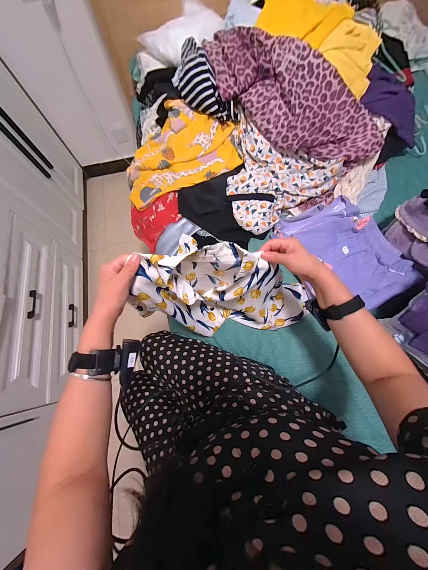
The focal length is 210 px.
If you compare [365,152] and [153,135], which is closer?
[365,152]

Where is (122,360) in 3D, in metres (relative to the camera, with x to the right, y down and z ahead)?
(-0.153, 0.127, 0.342)

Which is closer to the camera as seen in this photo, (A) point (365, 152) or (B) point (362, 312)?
(B) point (362, 312)

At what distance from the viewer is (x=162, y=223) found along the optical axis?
29.10 inches

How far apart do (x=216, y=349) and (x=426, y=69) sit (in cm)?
148.5

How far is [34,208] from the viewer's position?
958 millimetres

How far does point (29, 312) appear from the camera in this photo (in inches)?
30.66

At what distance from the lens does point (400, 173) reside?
0.728m

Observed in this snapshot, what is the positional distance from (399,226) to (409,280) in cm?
14.2

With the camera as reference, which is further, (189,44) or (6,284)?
(6,284)

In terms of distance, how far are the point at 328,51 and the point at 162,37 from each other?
0.652m

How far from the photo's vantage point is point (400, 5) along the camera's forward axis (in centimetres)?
90.7

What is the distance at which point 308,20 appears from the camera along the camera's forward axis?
0.639m

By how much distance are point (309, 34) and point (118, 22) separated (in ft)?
2.754

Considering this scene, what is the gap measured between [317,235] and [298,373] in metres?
0.386

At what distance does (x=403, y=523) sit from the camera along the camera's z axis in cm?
14.6

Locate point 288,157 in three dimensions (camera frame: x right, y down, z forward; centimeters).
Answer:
(24.1, -41.4, 66.6)

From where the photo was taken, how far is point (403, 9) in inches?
35.54

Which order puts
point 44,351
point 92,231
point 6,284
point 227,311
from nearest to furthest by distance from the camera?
point 227,311 < point 6,284 < point 44,351 < point 92,231

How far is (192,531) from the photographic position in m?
0.178

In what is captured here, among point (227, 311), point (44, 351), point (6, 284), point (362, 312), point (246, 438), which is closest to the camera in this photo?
point (246, 438)

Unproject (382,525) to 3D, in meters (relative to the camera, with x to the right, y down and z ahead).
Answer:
(0.123, 0.175, 0.149)

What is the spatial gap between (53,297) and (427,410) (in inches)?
47.02
